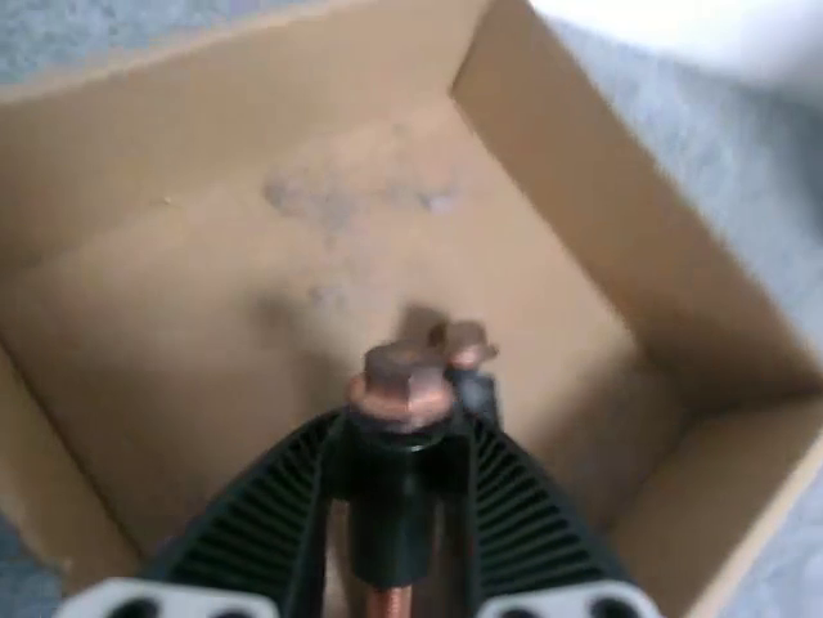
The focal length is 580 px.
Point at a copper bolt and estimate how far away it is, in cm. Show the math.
Location: (401, 389)
Endpoints: (365, 366), (451, 408)
Apparent size = sqrt((451 - 365)^2 + (408 - 366)^2) = 96 px
True size: about 1.9 cm
Distance = focal length * true size / apparent size = 580 * 1.9 / 96 = 11.5 cm
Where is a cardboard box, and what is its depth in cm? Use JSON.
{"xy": [252, 198], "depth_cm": 16.7}
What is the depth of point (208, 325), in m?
0.151
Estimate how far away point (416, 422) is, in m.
0.110
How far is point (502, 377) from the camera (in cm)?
17.3
